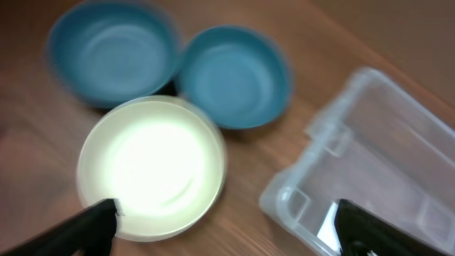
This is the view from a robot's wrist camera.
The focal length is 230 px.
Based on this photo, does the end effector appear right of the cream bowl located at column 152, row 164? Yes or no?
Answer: yes
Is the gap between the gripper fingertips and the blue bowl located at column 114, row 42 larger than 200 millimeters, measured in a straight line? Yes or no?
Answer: yes
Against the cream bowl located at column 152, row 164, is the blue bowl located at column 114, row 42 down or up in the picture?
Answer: up
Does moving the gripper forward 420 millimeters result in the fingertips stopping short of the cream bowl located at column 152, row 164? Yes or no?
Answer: no
